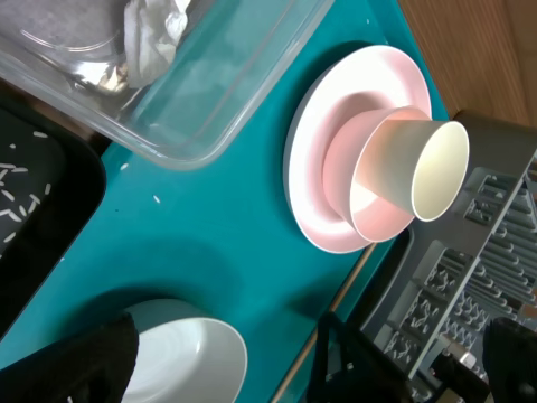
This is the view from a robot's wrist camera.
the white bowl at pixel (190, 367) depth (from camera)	287 mm
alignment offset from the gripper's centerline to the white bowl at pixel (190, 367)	left: 95 mm / down: 172 mm
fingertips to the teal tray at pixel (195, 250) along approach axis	152 mm
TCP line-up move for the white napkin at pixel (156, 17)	left: 71 mm / up: 75 mm
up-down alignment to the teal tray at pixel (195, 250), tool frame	down: 76 mm
